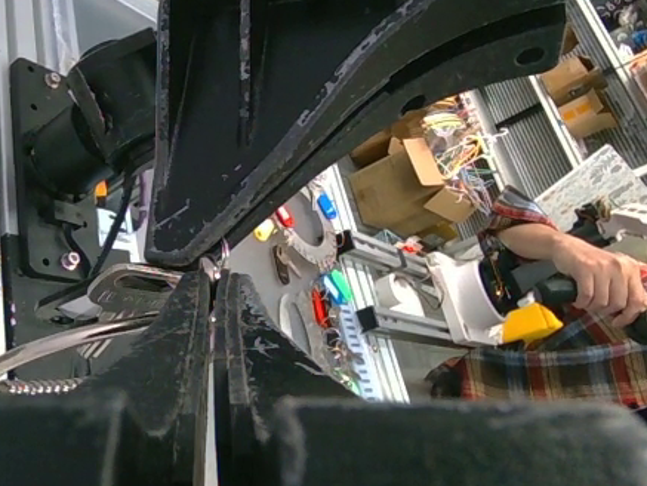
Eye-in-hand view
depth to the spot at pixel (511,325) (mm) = 1095
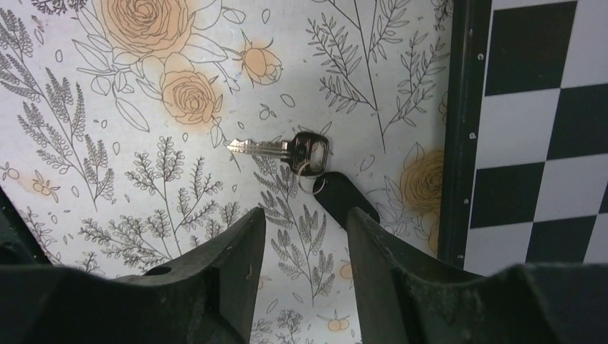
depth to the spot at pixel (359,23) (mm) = 145
